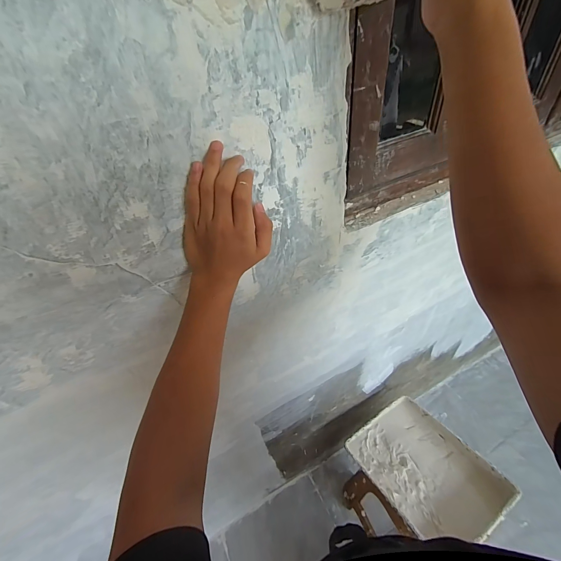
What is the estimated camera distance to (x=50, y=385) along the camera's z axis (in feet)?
1.229

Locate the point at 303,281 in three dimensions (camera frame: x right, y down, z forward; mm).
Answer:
(38, 2, 488)

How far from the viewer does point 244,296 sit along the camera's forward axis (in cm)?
44.4

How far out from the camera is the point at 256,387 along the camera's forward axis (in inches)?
24.86

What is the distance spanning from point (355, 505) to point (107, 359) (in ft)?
3.531

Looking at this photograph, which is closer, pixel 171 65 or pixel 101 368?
pixel 171 65

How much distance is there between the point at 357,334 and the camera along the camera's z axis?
0.705 metres

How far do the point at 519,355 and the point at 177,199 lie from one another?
0.346 m

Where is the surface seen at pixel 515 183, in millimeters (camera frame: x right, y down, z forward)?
(180, -74, 226)

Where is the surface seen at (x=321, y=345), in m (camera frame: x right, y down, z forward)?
(0.090, 0.144, 0.652)

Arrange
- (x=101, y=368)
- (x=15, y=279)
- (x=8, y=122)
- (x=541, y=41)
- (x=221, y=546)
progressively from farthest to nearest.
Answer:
(x=221, y=546)
(x=541, y=41)
(x=101, y=368)
(x=15, y=279)
(x=8, y=122)

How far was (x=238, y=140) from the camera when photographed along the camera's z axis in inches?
12.13

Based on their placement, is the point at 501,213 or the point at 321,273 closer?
the point at 501,213

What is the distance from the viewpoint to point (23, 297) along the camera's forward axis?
0.300 meters

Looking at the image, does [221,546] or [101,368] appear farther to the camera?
[221,546]

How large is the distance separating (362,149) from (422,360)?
2.980 ft

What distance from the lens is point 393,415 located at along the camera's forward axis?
0.922 m

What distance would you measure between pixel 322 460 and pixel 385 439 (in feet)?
1.468

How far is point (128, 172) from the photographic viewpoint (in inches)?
10.90

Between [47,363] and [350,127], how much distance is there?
0.488 meters

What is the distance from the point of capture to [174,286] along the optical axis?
0.376 meters

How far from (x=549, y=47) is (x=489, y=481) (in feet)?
3.100

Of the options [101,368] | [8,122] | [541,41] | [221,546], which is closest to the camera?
[8,122]
